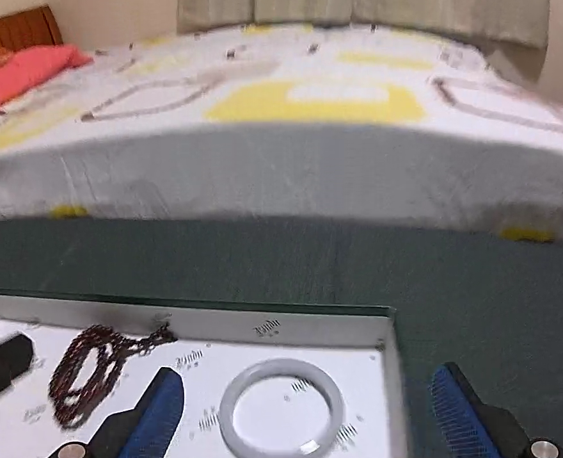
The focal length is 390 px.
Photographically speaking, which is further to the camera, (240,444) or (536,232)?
(536,232)

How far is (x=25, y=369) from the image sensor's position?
0.440ft

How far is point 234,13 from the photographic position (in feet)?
5.136

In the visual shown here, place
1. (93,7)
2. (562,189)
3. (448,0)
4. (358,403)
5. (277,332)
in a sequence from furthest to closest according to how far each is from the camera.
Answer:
(93,7)
(448,0)
(562,189)
(277,332)
(358,403)

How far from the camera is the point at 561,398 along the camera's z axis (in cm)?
17.9

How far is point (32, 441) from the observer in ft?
0.602

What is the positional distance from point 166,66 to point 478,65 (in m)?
0.899

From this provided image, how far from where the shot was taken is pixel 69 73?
121.6cm

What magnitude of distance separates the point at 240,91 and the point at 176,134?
0.165 m

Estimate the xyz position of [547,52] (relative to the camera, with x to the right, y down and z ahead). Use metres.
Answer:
(1.194, -0.857, 1.370)

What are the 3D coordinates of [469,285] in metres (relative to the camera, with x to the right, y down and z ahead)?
(0.158, 0.045, 0.300)

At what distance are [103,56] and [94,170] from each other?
1396mm

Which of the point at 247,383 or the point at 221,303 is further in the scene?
the point at 221,303

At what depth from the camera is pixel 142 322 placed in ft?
0.811

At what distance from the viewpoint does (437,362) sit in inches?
8.98

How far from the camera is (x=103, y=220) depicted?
44.4 cm

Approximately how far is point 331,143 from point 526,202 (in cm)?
21.6
